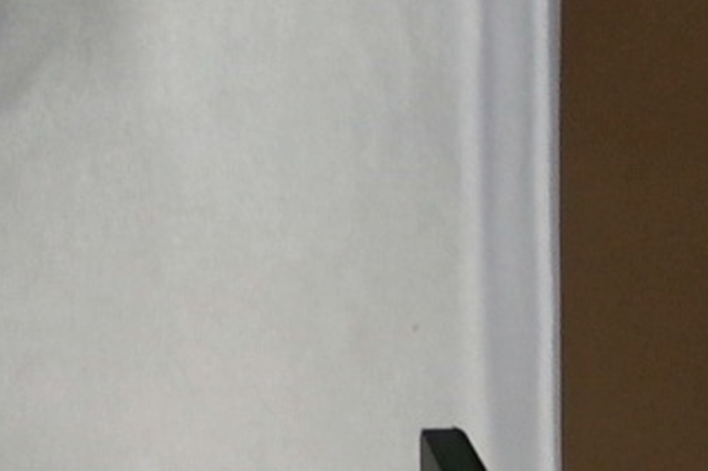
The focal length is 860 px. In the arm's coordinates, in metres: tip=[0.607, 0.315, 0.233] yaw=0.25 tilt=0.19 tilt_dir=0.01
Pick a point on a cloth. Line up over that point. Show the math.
Cloth: pixel (155, 211)
Spot straight below the gripper: (101, 182)
Offset right in the picture ≈ 0.025 m
Offset up in the picture ≈ -0.015 m
Picture right, in the arm's axes = (cos(yaw), sin(yaw)) = (cos(0.25), sin(0.25)) = (0.969, 0.247)
Picture up, in the arm's axes = (-sin(yaw), cos(yaw)) = (-0.247, 0.969)
Move = offset right × picture right + offset up × picture up = 0.025 × (0.969, 0.247) + (-0.015) × (-0.247, 0.969) = (0.028, -0.008) m
New position = tip + move = (0.607, 0.315) + (0.028, -0.008) = (0.635, 0.307) m
Length of the move = √(0.028² + (-0.008)²) = 0.029 m
Already lined up (within 0.02 m)? 0.029 ≥ 0.02, so no
